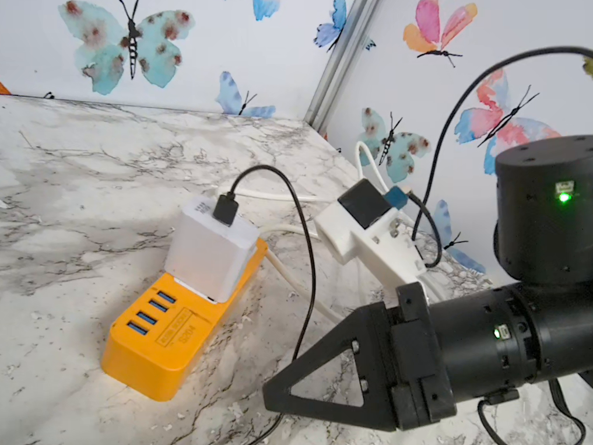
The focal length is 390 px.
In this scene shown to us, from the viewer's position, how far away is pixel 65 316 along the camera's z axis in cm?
26.2

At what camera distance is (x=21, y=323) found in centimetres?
24.7

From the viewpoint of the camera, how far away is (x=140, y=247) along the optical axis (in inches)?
13.26

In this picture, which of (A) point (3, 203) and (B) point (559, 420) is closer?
(A) point (3, 203)

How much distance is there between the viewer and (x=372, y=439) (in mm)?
285

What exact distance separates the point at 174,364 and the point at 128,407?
0.037 meters

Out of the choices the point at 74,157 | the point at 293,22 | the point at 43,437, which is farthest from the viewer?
the point at 293,22

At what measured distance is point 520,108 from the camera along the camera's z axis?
59.1 cm

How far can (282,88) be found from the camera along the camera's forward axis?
714mm

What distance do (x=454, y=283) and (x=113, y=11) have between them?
1.718 ft

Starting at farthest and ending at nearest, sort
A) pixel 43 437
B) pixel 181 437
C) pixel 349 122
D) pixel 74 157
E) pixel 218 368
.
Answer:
pixel 349 122, pixel 74 157, pixel 218 368, pixel 181 437, pixel 43 437

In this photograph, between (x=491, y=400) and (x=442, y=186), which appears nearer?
(x=491, y=400)

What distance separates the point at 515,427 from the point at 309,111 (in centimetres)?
61.0

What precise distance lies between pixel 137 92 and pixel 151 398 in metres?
0.411

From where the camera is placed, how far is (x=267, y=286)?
1.210 feet

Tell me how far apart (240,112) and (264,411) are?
516 millimetres

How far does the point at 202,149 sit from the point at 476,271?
0.481 m

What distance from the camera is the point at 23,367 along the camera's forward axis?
22.6cm

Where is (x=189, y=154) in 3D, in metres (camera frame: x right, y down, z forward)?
(-0.122, -0.071, 0.485)

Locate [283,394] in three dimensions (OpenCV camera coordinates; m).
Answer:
(-0.007, 0.090, 0.209)

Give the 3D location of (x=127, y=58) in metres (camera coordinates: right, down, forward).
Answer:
(-0.197, -0.179, 0.511)

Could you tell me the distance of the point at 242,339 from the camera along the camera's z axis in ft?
1.010

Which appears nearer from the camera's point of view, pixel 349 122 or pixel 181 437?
pixel 181 437
